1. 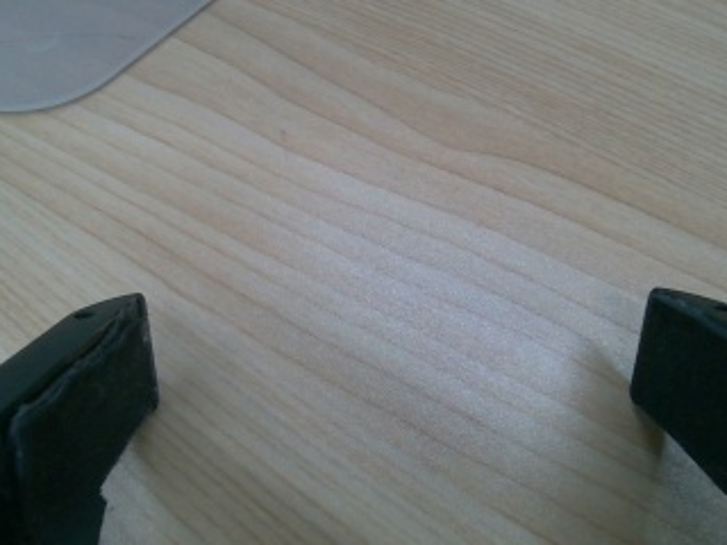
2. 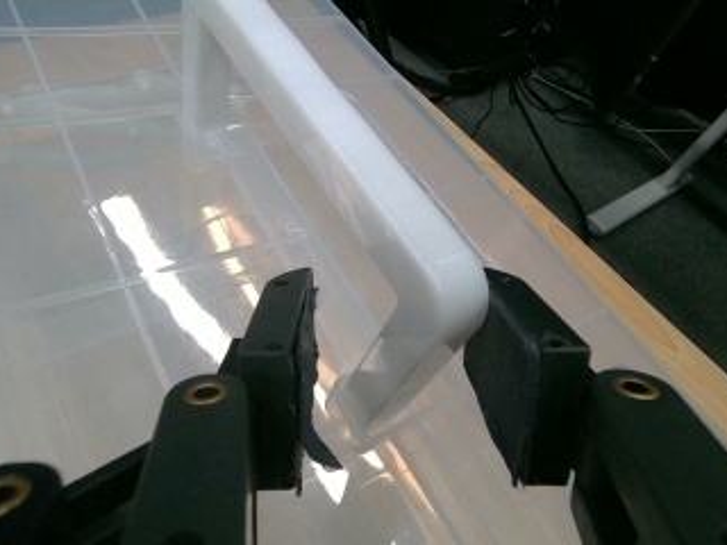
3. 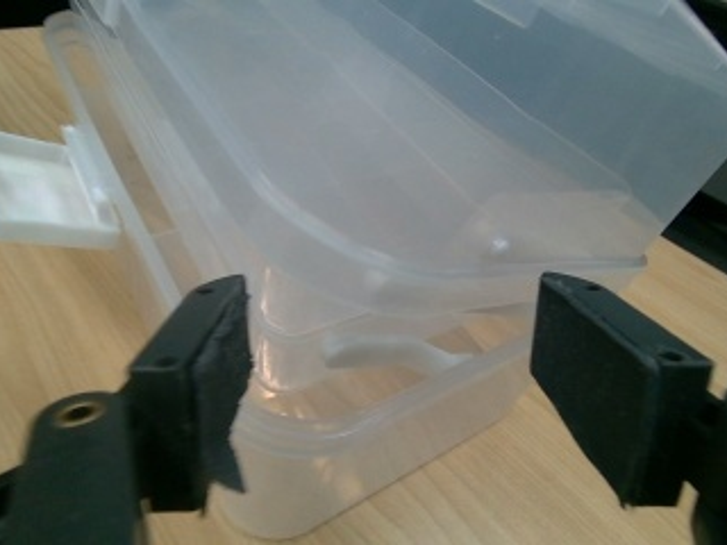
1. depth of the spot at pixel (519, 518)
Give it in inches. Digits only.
9.4
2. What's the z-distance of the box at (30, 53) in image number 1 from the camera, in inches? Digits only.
5.5
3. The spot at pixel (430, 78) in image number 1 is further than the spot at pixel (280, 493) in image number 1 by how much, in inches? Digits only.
1.9
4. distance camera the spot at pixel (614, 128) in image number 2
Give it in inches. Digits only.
66.6
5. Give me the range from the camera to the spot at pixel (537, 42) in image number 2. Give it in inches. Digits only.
66.6
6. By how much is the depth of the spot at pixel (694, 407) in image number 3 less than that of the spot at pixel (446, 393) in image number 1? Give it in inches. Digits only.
1.2
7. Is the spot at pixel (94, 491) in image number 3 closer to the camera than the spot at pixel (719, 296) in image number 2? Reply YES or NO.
YES
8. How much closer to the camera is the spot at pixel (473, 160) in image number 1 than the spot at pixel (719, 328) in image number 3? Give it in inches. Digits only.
9.9
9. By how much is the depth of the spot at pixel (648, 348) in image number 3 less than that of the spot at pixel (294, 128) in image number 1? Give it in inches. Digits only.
2.2
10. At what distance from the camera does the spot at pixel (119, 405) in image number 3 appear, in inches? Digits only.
2.5
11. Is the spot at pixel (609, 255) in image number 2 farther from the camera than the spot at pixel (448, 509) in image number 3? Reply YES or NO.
YES
